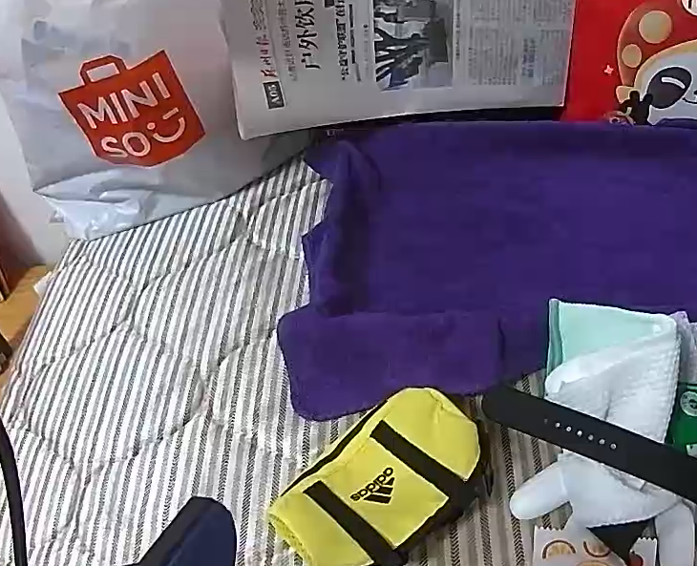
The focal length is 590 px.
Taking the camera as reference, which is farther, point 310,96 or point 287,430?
point 310,96

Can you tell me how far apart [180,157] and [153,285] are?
9.8cm

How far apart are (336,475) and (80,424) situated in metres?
0.184

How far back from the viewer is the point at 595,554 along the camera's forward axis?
23.5cm

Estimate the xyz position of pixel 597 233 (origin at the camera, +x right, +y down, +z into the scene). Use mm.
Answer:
(179, -38, 398)

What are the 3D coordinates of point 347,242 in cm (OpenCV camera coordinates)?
(-0.1, -2.6, 38.9)

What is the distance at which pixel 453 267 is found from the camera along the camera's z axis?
1.280 ft

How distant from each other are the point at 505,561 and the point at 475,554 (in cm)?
1.5

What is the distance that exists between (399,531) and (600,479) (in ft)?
0.325

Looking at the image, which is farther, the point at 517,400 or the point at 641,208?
the point at 641,208

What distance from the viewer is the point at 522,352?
31.3 cm

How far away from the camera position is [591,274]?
37.1 centimetres

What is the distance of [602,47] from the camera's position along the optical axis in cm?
41.1

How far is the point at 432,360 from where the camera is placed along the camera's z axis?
318mm

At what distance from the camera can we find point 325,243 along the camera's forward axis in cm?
37.6

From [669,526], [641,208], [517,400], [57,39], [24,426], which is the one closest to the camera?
[669,526]

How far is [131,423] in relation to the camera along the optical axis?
348 millimetres

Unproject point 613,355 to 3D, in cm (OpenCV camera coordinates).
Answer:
(13.0, 3.5, 26.8)

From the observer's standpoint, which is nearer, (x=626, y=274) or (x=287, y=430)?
(x=287, y=430)

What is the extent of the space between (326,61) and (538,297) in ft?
0.776

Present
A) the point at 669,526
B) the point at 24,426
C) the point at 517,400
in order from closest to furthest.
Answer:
the point at 669,526, the point at 517,400, the point at 24,426

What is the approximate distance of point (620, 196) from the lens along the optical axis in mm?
424

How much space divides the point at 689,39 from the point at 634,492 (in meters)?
0.360
